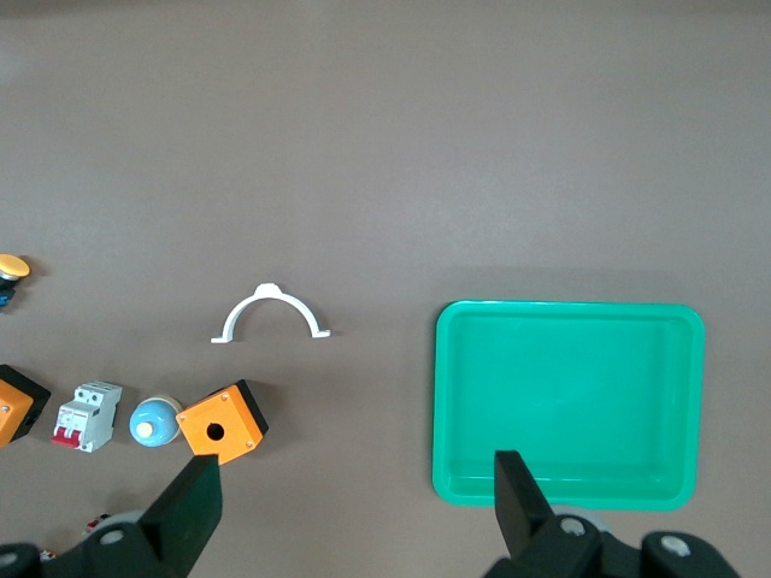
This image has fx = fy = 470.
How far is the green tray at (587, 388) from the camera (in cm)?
58.9
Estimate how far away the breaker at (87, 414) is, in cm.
56.0
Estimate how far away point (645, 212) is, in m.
0.590
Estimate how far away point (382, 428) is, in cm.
61.6
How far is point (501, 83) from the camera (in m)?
0.584
